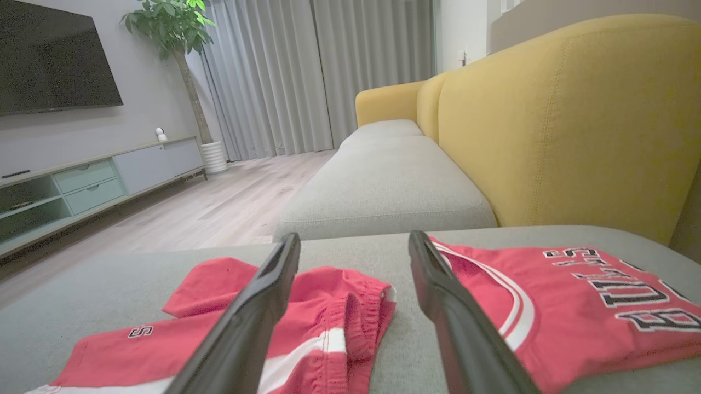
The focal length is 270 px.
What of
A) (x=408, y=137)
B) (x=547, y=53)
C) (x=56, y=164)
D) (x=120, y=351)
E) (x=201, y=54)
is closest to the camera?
(x=120, y=351)

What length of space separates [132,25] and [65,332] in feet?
11.432

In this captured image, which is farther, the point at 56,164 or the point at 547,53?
the point at 56,164

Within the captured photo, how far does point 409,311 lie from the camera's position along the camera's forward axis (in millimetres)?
278

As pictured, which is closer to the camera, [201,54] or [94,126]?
[94,126]

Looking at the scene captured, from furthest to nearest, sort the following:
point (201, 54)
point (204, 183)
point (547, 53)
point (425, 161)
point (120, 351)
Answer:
point (201, 54)
point (204, 183)
point (425, 161)
point (547, 53)
point (120, 351)

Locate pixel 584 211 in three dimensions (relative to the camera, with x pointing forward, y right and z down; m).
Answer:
(0.499, 0.441, -0.014)

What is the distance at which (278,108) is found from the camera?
370.8 centimetres

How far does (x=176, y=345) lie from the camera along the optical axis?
240 mm

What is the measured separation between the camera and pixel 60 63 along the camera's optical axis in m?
1.871

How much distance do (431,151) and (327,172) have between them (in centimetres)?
43.0

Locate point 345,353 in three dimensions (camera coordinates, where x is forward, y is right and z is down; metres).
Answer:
(0.196, -0.004, 0.098)

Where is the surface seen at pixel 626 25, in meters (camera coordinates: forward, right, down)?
(0.408, 0.450, -0.317)

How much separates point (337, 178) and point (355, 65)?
10.222 feet

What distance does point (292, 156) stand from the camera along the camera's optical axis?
12.280ft

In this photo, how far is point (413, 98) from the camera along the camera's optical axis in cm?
260.8

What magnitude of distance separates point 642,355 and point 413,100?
9.054ft

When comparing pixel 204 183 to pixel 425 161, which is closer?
pixel 425 161

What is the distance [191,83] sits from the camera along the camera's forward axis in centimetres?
310.8

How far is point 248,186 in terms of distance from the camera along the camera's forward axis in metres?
2.515

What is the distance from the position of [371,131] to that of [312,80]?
193.6 cm

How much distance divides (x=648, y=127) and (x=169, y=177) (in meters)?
3.059

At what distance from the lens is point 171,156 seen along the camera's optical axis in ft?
8.358
